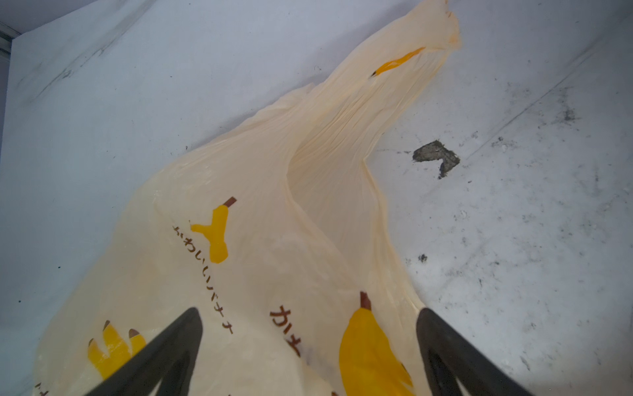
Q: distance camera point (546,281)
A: ~5.8 inches
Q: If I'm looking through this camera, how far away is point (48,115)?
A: ~11.3 inches
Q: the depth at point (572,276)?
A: ~5.7 inches
